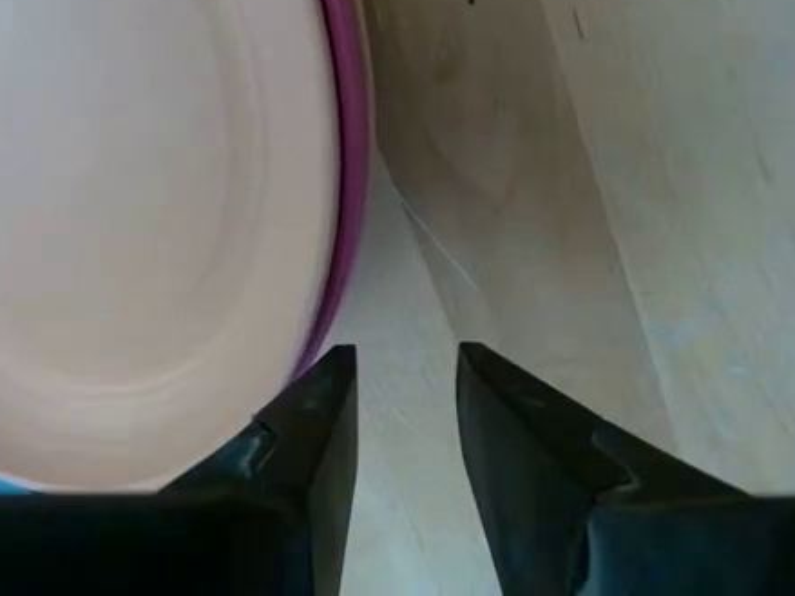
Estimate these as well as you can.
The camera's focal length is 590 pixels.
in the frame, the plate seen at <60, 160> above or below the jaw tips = above
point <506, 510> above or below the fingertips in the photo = below
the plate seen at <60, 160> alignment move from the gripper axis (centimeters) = left by 9; up by 3
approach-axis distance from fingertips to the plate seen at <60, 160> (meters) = 0.05
